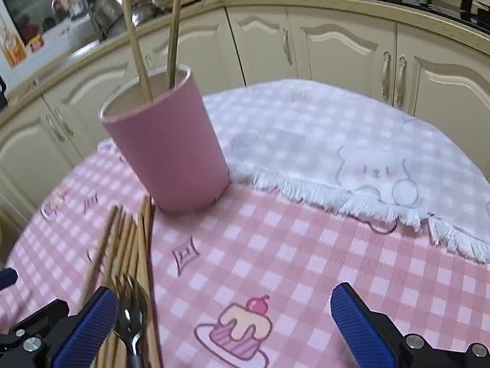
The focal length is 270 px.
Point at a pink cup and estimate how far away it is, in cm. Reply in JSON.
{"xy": [165, 138], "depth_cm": 18.6}
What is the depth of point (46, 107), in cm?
85.1
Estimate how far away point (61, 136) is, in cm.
96.0
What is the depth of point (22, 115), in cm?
80.8
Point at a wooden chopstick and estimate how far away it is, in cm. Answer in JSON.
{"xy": [174, 40], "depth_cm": 19.1}
